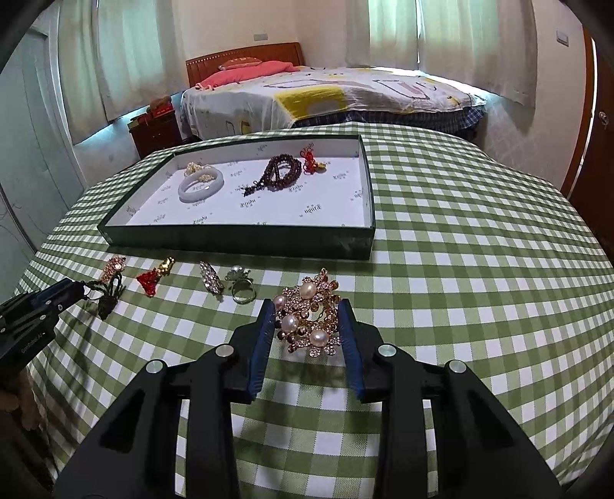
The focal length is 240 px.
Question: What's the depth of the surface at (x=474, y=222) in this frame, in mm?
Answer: 215 mm from the camera.

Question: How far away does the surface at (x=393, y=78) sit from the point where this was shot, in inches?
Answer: The surface at (x=393, y=78) sits about 39.1 in away.

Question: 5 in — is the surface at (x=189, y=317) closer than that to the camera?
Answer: no

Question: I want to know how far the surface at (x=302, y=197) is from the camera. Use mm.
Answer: Approximately 263 mm.

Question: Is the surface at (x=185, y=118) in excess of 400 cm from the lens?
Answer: no

